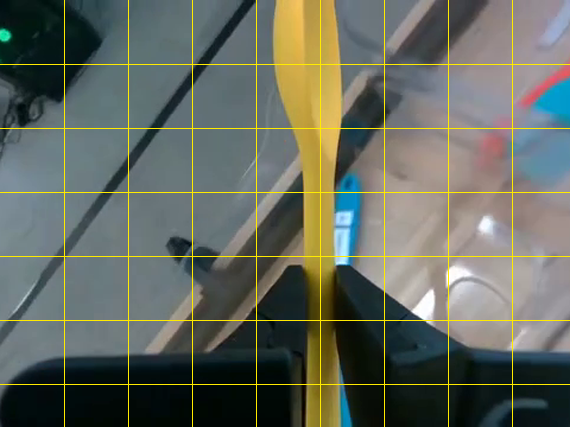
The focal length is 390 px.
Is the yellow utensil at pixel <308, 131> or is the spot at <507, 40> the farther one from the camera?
The spot at <507, 40>

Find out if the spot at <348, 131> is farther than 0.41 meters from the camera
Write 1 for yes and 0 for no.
0

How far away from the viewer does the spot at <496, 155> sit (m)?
About 0.246 meters

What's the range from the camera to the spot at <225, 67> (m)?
About 1.770 meters

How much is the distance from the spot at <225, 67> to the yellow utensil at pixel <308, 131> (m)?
About 1.810 meters

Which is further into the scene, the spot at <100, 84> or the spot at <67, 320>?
The spot at <100, 84>

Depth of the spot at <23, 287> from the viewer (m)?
About 1.992 meters

